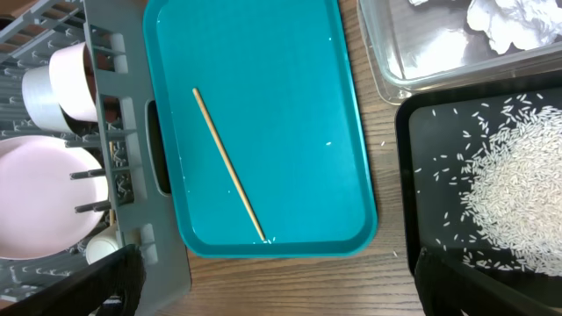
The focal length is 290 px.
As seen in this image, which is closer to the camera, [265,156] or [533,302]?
[533,302]

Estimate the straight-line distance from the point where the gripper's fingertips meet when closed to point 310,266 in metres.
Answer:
0.288

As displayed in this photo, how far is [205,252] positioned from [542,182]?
1.324 feet

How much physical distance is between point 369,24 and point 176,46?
0.285 meters

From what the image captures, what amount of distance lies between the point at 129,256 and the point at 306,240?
0.293 m

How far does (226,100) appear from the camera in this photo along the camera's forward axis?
39.7cm

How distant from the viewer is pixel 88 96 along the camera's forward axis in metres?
0.368

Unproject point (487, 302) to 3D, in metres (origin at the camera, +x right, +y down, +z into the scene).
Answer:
(0.047, 0.033, 0.063)

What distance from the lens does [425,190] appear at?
0.952 feet

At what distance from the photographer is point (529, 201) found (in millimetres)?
249

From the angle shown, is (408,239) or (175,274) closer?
(408,239)

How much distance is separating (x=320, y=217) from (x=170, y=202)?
0.240 meters

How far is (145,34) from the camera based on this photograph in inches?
17.22

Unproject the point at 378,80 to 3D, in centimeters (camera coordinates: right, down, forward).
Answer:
(10.7, -8.2, 30.6)

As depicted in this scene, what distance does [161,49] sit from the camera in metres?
0.447

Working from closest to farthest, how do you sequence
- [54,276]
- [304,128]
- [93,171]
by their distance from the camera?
[304,128] < [93,171] < [54,276]

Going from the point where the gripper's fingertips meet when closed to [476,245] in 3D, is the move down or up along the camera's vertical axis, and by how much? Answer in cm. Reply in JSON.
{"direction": "down", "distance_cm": 5.0}

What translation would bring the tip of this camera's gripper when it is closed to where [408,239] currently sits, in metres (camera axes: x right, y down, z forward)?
(0.136, 0.051, 0.202)

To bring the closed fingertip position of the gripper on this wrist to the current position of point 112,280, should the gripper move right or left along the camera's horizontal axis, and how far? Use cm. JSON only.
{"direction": "left", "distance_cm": 4.6}

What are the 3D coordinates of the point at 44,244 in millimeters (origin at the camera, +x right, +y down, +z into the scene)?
(-357, 134, 430)

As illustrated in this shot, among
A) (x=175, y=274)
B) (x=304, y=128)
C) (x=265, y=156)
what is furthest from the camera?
(x=175, y=274)

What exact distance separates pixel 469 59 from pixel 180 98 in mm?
372

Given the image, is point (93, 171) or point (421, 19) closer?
point (421, 19)

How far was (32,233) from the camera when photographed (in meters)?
0.425

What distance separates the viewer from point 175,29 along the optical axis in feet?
1.416

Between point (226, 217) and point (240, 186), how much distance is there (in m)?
0.056

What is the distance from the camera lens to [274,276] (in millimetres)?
387
